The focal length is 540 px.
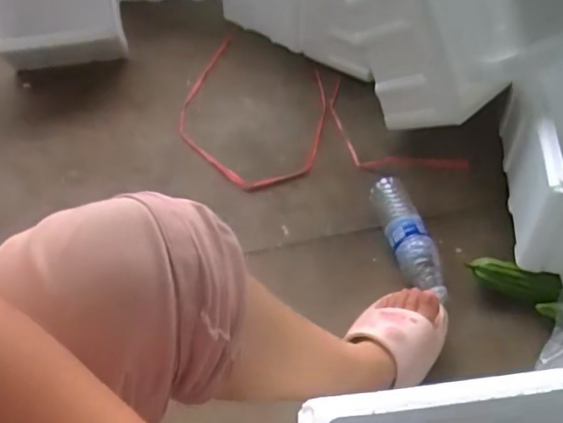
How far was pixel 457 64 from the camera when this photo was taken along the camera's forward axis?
866 millimetres

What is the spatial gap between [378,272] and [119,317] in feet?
1.761

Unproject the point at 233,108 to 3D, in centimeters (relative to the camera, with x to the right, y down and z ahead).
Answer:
(-10.5, -22.2, 115.8)

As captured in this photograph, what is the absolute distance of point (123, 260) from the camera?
1.080 feet

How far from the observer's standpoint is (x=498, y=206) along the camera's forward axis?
2.900ft

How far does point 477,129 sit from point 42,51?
839 mm

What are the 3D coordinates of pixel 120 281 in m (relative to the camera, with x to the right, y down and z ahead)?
(-0.098, 0.042, 0.325)

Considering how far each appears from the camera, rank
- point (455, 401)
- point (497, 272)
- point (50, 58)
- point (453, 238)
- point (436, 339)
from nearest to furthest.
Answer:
point (455, 401), point (436, 339), point (497, 272), point (453, 238), point (50, 58)

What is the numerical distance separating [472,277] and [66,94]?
2.975 feet

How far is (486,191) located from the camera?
2.977ft

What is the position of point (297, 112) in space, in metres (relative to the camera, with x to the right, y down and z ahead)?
(0.036, -0.221, 1.197)

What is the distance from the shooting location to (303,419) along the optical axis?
15.98 inches

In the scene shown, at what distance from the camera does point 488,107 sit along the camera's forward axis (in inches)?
35.61

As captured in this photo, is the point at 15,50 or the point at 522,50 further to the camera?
the point at 15,50

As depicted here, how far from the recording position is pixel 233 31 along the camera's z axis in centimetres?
121.0

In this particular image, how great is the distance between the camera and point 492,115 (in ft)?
2.987

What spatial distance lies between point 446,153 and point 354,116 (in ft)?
0.818

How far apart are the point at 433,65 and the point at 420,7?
0.103 m

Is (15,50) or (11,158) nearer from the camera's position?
(11,158)

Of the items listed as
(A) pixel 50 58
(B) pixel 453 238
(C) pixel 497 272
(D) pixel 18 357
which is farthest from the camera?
(A) pixel 50 58

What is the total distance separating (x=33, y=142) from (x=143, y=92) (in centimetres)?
23.4

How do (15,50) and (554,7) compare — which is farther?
(15,50)

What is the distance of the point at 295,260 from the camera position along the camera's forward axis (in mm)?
849
